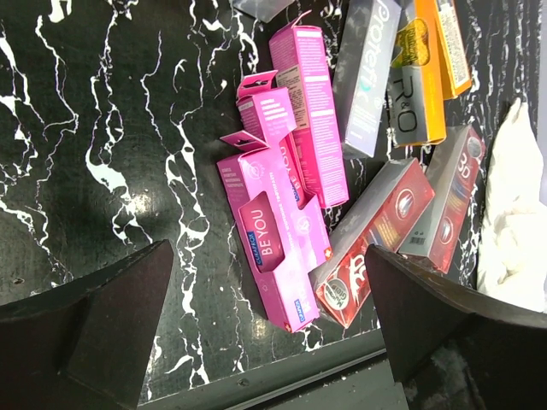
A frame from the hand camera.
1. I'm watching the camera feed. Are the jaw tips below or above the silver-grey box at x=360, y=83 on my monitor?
The jaw tips appear below the silver-grey box at x=360, y=83 in the picture.
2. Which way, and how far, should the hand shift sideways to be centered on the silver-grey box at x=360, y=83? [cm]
I'd say 8.3 cm right.
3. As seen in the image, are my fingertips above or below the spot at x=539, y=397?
In the image, the fingertips are above the spot at x=539, y=397.
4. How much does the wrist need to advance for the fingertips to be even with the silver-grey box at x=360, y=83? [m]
Estimated 0.220 m.
